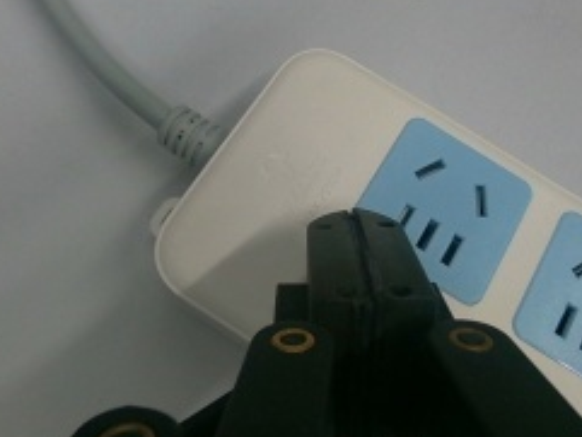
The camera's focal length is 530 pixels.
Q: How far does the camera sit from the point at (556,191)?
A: 12 centimetres
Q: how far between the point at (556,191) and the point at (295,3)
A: 10 centimetres
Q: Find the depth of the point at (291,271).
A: 11 centimetres
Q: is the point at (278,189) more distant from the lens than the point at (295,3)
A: nope
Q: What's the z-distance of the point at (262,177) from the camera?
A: 12 centimetres
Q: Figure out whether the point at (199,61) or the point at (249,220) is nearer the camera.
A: the point at (249,220)
